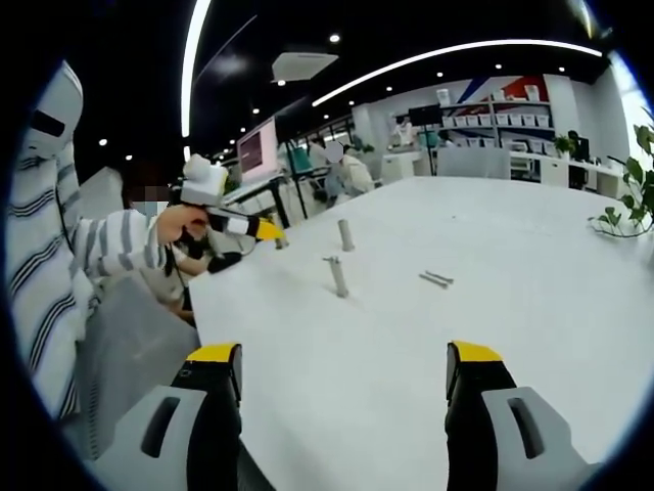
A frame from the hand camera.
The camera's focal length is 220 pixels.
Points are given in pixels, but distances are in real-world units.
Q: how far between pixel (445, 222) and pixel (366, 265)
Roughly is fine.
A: 241 millimetres
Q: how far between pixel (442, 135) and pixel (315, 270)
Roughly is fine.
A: 5278 millimetres
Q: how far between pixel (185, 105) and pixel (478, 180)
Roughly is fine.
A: 4216 millimetres
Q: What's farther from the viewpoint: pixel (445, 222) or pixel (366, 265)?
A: pixel (445, 222)
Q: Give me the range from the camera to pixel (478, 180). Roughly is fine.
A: 800 millimetres
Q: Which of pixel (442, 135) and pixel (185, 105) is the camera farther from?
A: pixel (442, 135)
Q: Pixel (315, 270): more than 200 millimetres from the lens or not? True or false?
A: true
